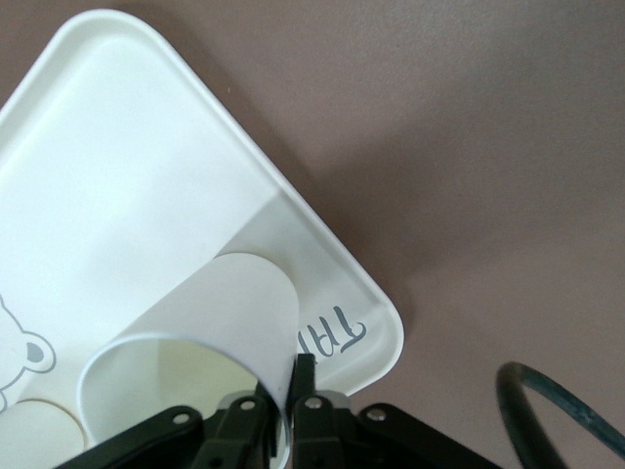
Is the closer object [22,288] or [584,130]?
[584,130]

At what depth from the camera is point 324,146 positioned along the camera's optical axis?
0.579 ft

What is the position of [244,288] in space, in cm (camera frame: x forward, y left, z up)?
(15.2, 2.8, -2.1)

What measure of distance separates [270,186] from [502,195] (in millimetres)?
109

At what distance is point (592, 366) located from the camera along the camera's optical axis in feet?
0.650

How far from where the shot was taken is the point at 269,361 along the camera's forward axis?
4.96 inches

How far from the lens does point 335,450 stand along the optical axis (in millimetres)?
89

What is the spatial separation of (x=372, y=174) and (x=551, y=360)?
0.139 metres

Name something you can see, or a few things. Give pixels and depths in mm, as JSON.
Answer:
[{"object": "cup", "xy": [210, 333], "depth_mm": 117}, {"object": "tray", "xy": [118, 195], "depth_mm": 192}]

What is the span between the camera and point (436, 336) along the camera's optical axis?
203 millimetres

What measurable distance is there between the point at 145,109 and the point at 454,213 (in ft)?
0.504

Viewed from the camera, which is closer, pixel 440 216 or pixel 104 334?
pixel 440 216

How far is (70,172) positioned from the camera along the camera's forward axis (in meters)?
0.191

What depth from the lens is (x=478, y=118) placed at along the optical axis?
0.165 m

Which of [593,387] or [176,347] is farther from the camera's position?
[593,387]

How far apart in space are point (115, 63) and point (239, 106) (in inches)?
2.28

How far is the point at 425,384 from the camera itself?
0.702 ft

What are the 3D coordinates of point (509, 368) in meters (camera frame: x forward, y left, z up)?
(0.197, -0.102, -0.070)
